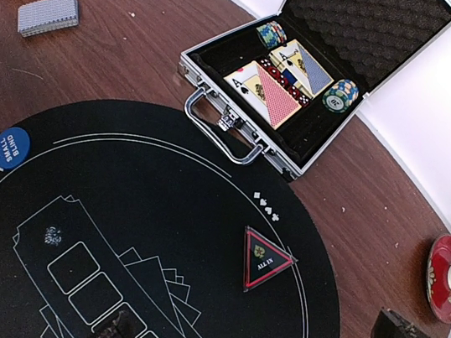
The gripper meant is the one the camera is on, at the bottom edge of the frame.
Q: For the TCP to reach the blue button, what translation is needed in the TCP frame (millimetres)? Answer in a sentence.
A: Expressed in the hand's own frame, the displacement to the blue button is 259 millimetres to the left, 33 millimetres up and 160 millimetres forward.
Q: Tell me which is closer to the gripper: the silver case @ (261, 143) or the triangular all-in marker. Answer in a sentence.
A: Between the silver case and the triangular all-in marker, my fingertips are closest to the triangular all-in marker.
